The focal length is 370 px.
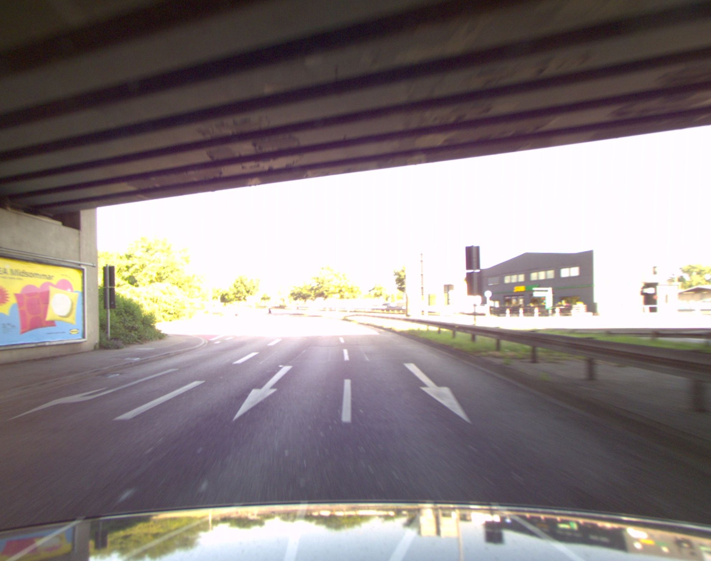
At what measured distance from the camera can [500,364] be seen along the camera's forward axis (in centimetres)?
939

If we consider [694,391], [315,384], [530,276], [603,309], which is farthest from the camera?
[530,276]

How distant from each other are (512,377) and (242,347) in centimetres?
1240

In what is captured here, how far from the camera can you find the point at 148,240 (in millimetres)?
57938

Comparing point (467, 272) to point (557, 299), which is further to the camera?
point (557, 299)

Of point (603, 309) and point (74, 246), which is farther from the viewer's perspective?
point (603, 309)

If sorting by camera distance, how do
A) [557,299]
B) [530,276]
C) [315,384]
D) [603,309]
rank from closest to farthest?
1. [315,384]
2. [603,309]
3. [557,299]
4. [530,276]

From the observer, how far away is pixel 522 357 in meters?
10.2

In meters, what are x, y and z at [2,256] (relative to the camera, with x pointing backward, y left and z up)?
(-9.05, 9.72, 0.69)

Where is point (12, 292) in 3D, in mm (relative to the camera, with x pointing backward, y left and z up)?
(-9521, 9971, -316)

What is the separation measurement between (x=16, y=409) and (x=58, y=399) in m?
0.79

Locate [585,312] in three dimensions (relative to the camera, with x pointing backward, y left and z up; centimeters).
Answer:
(-4434, -2445, -379)

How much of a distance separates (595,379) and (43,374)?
40.5ft

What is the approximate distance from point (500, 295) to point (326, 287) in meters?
27.7

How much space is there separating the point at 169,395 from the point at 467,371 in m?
6.94

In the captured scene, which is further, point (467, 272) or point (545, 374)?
point (467, 272)

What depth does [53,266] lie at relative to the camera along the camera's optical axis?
433 inches

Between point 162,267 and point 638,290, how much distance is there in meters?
63.9

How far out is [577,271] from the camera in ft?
155

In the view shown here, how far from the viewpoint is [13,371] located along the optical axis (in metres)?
8.79

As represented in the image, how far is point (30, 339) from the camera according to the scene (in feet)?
32.6

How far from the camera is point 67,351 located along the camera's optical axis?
37.4 feet

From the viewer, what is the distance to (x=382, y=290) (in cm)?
7043
